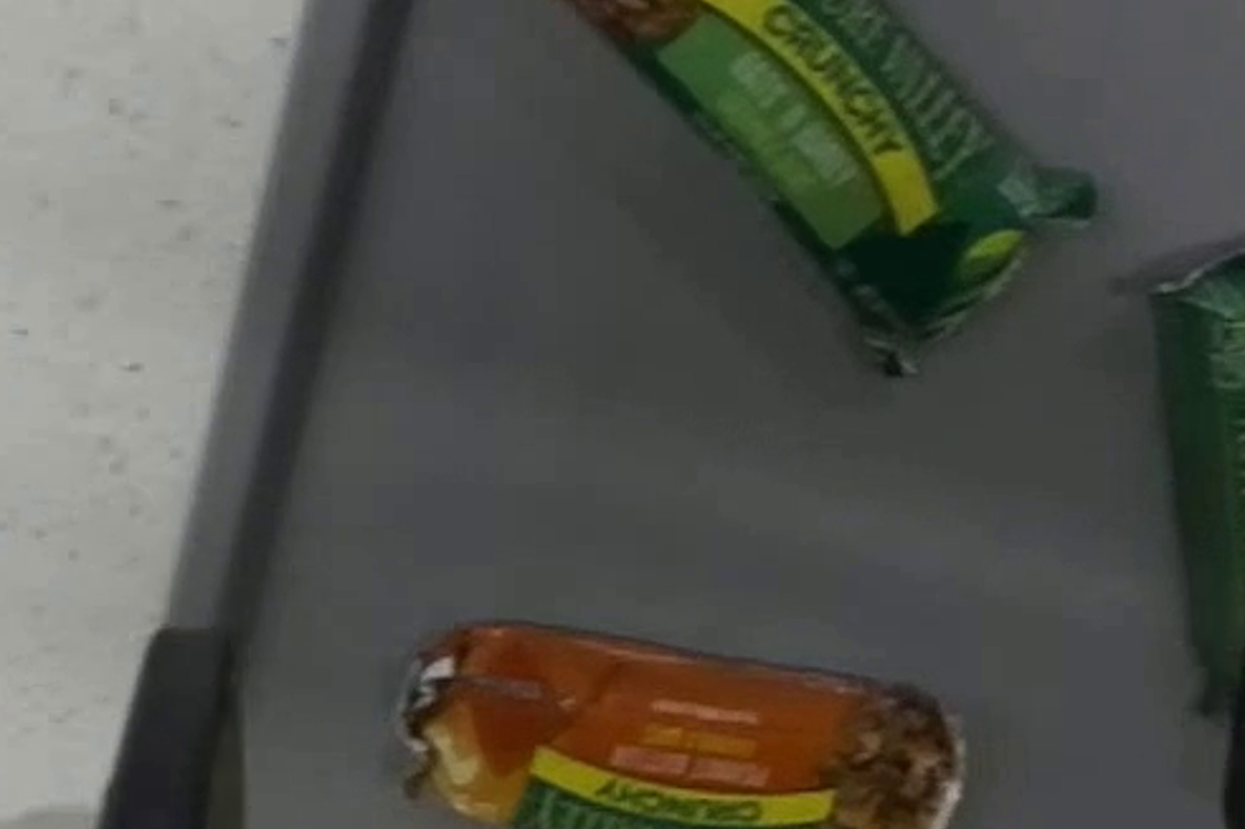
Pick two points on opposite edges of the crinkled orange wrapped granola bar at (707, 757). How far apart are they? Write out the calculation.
Physical span ≈ 12.4 cm
Endpoints: (407, 697), (954, 807)
Apparent span = √((954 − 407)² + (807 − 697)²) = 558 px
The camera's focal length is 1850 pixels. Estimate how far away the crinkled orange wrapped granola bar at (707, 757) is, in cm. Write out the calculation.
Distance from the camera = focal length × physical span / apparent span = 1850 × 12.4 / 558 = 41.1 cm
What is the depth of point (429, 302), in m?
0.365
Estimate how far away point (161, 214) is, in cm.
35.7
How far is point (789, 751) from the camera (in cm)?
39.1
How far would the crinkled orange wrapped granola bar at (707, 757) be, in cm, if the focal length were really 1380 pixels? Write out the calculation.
Distance from the camera = focal length × physical span / apparent span = 1380 × 12.4 / 558 = 30.7 cm
